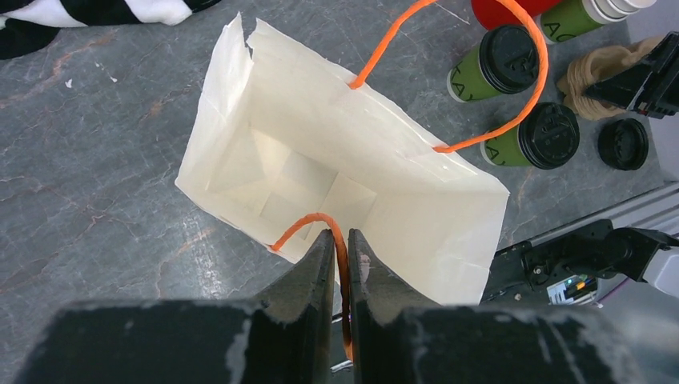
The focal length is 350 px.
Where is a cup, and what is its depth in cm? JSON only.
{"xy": [496, 71], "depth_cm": 43.4}
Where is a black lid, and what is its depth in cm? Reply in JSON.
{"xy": [508, 51], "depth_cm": 43.6}
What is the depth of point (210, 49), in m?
0.45
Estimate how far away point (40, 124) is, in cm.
40.1
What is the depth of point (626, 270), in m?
0.48
